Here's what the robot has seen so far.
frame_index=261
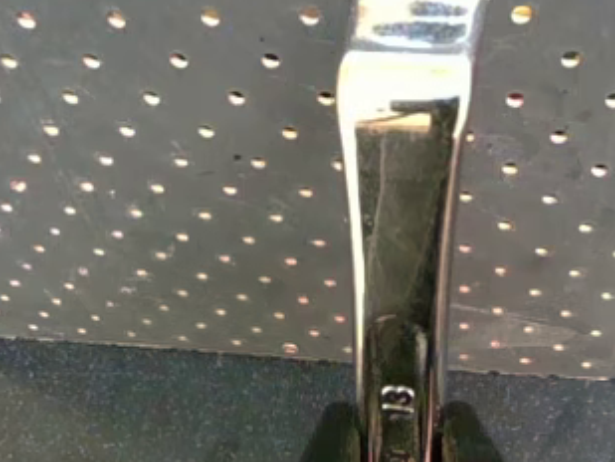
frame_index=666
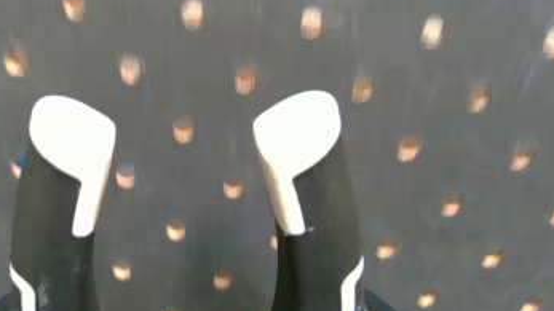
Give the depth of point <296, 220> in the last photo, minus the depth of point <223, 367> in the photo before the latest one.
-23.8 centimetres.

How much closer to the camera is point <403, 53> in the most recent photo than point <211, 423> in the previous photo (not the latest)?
17.7 centimetres.

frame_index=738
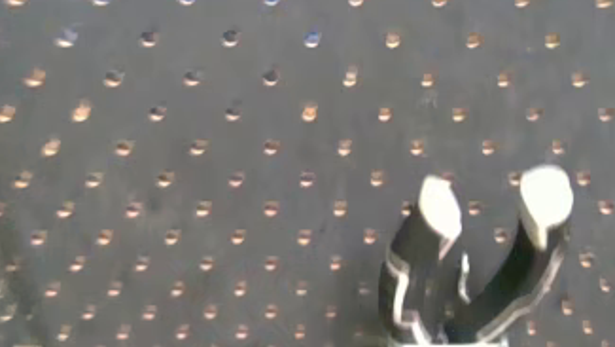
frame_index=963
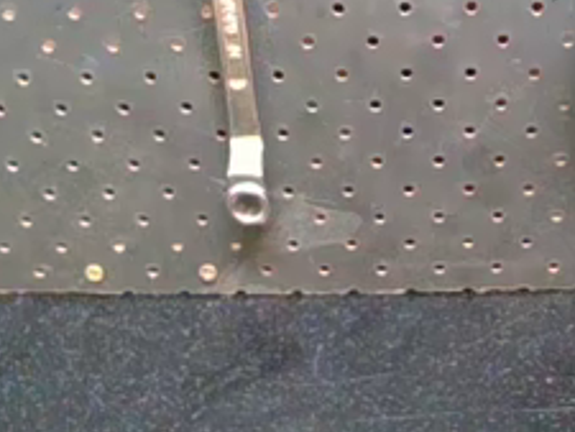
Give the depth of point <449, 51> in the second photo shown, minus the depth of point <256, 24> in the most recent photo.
-20.9 centimetres.

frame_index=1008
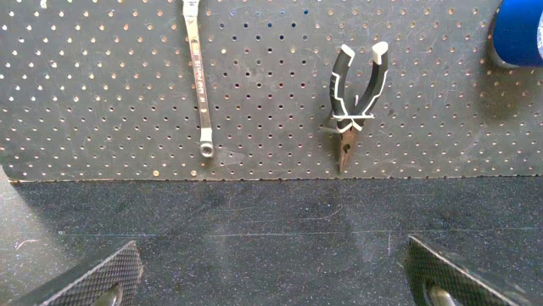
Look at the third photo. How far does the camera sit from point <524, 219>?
Around 19.1 centimetres.

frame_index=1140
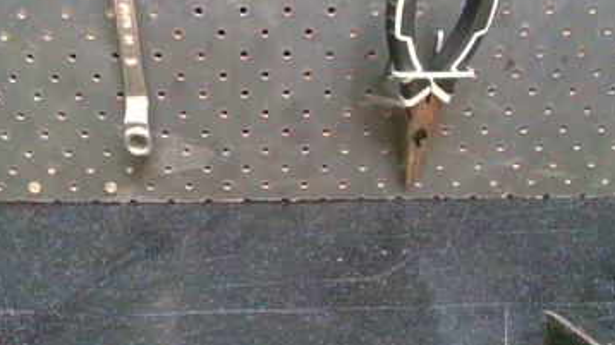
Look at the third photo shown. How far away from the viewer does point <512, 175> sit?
Around 23.3 centimetres.

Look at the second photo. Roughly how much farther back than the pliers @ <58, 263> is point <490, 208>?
Around 6.6 centimetres.

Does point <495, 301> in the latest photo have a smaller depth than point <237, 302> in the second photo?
No.

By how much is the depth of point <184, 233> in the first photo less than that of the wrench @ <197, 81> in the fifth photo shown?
6.7 centimetres.

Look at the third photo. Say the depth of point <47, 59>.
Around 19.6 centimetres.

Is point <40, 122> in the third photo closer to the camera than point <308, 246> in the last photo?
Yes.

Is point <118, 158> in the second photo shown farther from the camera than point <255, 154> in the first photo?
No.

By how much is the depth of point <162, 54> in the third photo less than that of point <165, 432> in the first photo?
10.3 centimetres.

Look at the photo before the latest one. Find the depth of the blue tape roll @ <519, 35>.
Around 27.5 centimetres.

